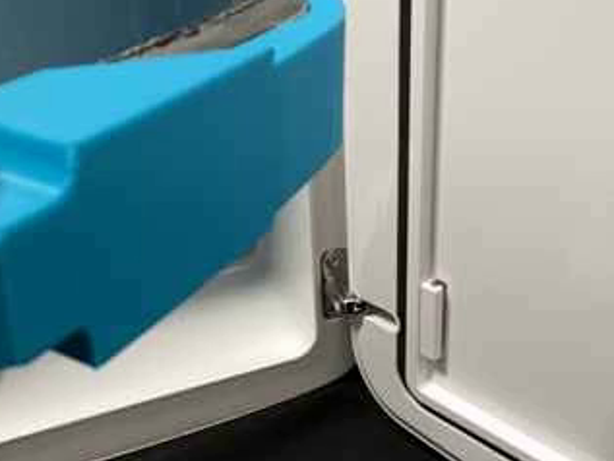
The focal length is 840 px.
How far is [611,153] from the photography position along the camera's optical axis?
0.249 meters

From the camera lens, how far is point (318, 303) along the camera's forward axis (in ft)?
1.194

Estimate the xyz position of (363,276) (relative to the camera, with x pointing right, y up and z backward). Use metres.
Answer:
(0.023, -0.018, -0.344)

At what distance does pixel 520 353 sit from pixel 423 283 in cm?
4.2

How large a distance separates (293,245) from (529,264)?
0.120m

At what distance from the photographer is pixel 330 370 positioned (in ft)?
1.258

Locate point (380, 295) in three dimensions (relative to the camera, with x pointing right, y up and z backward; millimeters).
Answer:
(29, -26, -340)

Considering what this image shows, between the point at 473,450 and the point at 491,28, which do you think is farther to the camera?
the point at 473,450

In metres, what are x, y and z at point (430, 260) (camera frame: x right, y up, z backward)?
(0.046, -0.011, -0.317)

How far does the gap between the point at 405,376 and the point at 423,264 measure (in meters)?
0.056

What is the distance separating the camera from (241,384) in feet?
1.214

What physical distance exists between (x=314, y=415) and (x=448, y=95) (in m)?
0.166

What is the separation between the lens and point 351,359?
385 mm

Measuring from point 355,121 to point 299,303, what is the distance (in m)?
0.104

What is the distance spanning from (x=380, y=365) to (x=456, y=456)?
4.5 cm

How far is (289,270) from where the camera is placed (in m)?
0.391

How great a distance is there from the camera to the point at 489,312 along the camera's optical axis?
0.308m

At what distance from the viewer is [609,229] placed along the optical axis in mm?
259

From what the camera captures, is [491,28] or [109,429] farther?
[109,429]

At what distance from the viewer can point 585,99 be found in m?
0.248
